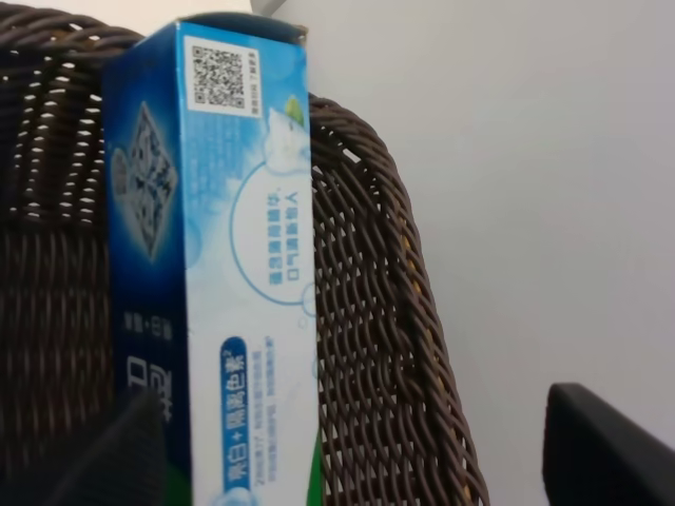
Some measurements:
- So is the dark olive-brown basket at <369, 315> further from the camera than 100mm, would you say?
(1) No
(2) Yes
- 2
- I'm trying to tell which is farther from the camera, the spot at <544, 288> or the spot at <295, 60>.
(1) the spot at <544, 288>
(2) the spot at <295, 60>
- 1
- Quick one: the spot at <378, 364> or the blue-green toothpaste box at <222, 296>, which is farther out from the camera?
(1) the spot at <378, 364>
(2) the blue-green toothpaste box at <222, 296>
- 1
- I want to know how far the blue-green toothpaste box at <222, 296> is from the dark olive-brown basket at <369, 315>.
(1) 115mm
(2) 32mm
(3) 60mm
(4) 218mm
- 1
